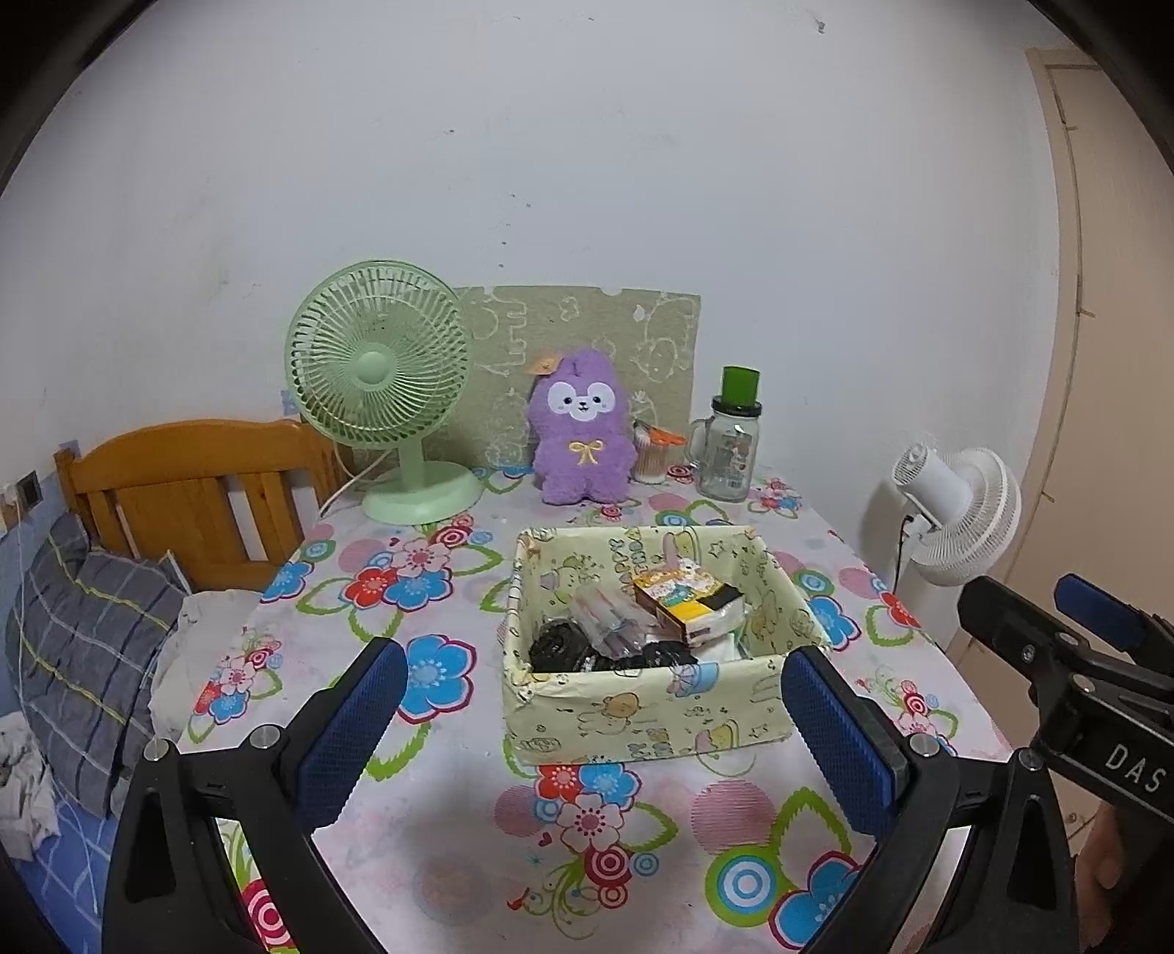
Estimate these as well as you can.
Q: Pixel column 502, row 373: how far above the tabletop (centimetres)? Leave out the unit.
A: 14.8
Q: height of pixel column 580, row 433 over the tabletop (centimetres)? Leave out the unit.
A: 9.0
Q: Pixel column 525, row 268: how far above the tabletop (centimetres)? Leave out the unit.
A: 30.8
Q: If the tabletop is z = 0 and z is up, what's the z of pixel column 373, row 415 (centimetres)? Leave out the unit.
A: 15.5
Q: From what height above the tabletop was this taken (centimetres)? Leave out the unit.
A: 27.6
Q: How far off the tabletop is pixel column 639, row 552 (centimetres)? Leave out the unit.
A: 8.0
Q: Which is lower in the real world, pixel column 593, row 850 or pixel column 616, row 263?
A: pixel column 593, row 850
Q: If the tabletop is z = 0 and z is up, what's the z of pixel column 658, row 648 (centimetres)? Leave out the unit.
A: 7.5
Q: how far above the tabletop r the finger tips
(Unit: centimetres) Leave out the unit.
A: 18.4
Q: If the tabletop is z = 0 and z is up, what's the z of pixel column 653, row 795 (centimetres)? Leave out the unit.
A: 0.0
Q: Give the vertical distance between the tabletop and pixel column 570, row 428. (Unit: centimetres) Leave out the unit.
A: 9.5
